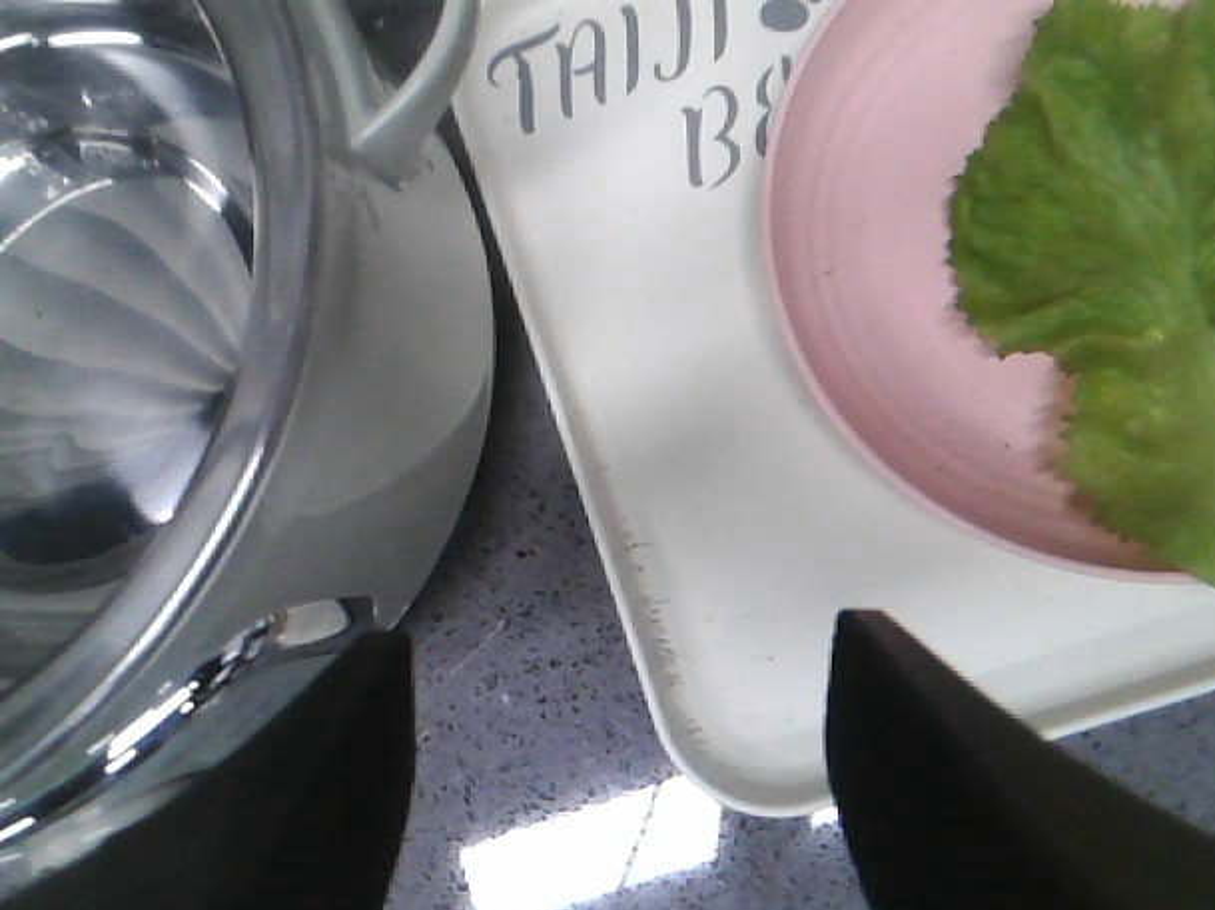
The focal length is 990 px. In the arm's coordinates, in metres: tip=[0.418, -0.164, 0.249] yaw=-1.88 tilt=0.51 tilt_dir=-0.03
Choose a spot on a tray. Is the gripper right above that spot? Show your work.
Tray: at (613, 120)
Where the gripper would land: (690, 604)
Error right in the picture ≈ -0.025 m
Error up in the picture ≈ 0.151 m
Picture right, in the arm's axes = (cos(yaw), sin(yaw)) = (cos(-1.88), sin(-1.88)) = (-0.304, -0.953)
Picture up, in the arm's axes = (-sin(yaw), cos(yaw)) = (0.953, -0.304)
Move = error right · picture right + error up · picture up = -0.025 · (-0.304, -0.953) + 0.151 · (0.953, -0.304) = (0.152, -0.022) m
New position = tip + move = (0.418, -0.164) + (0.152, -0.022) = (0.570, -0.186) m
Distance to move = √(0.152² + (-0.022)²) = 0.154 m
Lined up (within 0.02 m)? 0.154 ≥ 0.02, so no
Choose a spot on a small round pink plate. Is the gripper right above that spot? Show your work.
Small round pink plate: at (902, 80)
Where the gripper would land: (690, 604)
Error right in the picture ≈ 0.064 m
Error up in the picture ≈ 0.159 m
Picture right, in the arm's axes = (cos(yaw), sin(yaw)) = (cos(-1.88), sin(-1.88)) = (-0.304, -0.953)
Picture up, in the arm's axes = (-sin(yaw), cos(yaw)) = (0.953, -0.304)
Move = error right · picture right + error up · picture up = 0.064 · (-0.304, -0.953) + 0.159 · (0.953, -0.304) = (0.132, -0.109) m
New position = tip + move = (0.418, -0.164) + (0.132, -0.109) = (0.550, -0.273) m
Distance to move = √(0.132² + (-0.109)²) = 0.171 m
Lined up (within 0.02 m)? 0.171 ≥ 0.02, so no
